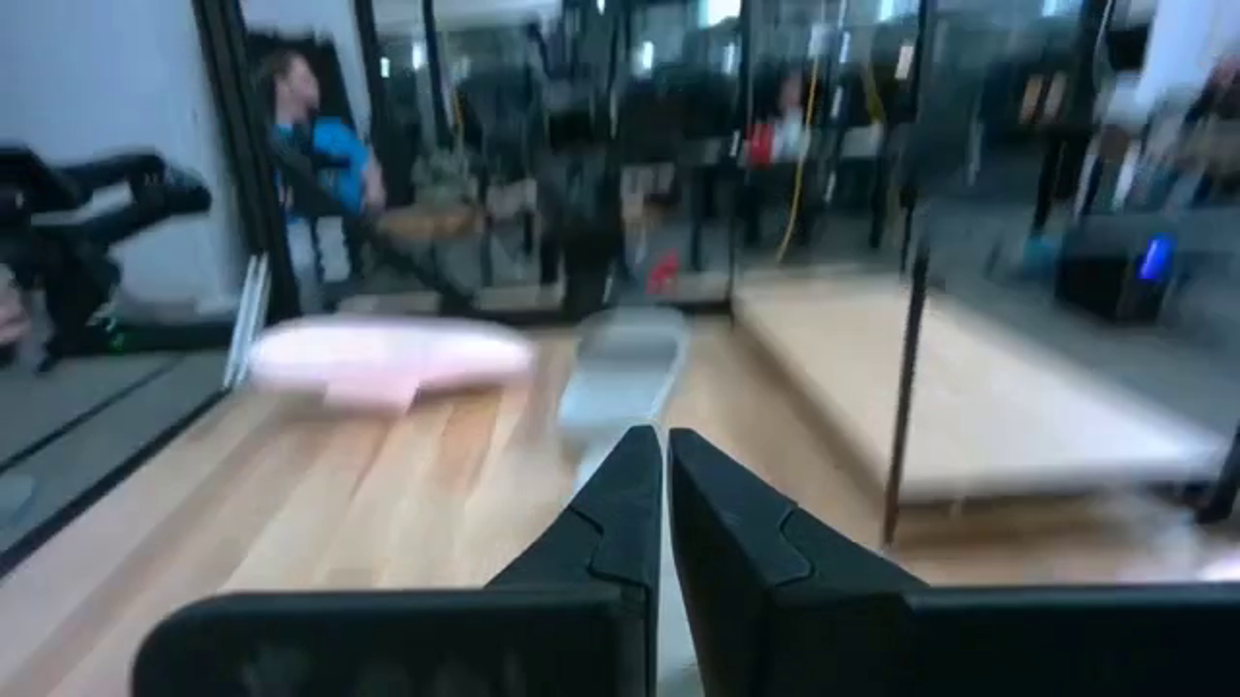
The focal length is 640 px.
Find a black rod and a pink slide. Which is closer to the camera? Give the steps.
Black rod: pixel (901, 407), depth ≈ 33.2 cm
Pink slide: pixel (363, 359), depth ≈ 54.0 cm
Comparison: 33.2 < 54.0
Answer: black rod
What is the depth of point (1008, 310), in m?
3.328
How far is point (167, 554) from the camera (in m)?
0.388
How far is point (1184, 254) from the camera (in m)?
2.936
